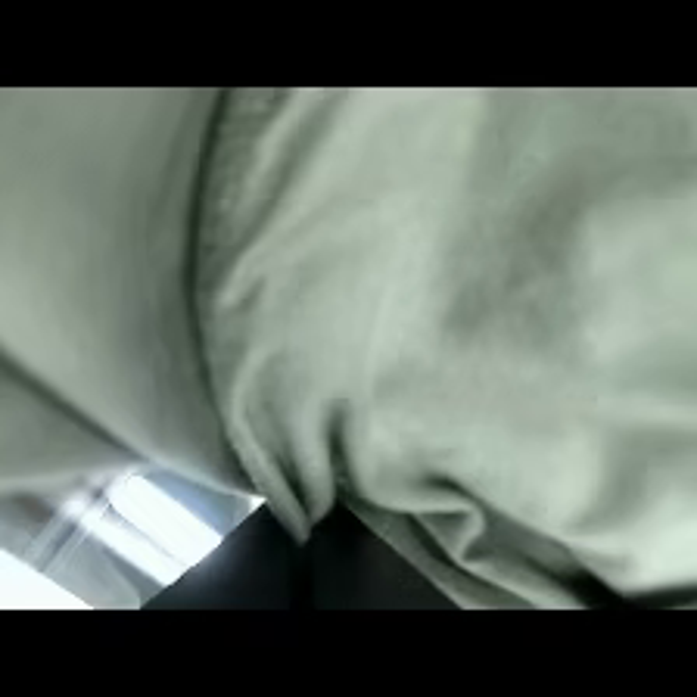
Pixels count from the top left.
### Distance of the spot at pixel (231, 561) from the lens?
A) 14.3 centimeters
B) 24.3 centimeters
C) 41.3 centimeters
A)

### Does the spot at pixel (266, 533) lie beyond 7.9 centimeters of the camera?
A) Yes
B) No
A)

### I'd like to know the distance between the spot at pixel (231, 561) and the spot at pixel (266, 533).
1.6 centimeters

